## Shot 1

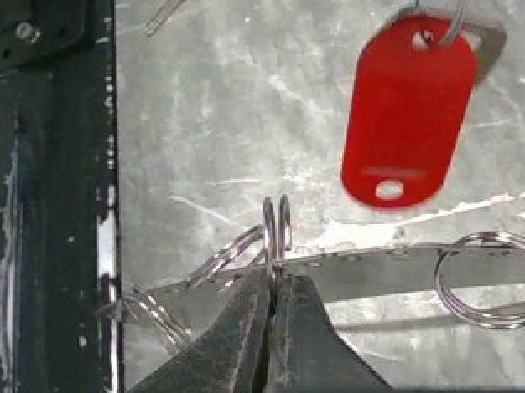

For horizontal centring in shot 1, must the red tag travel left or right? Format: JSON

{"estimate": "left"}

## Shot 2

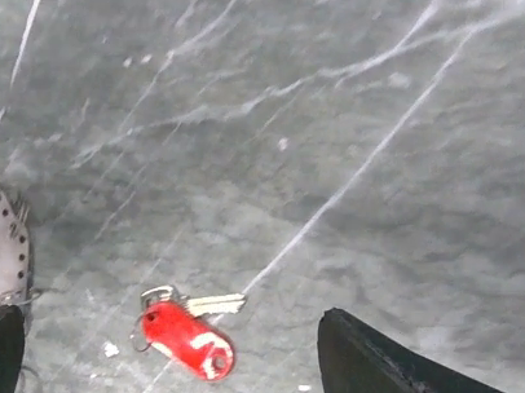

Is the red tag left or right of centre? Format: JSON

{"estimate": "left"}

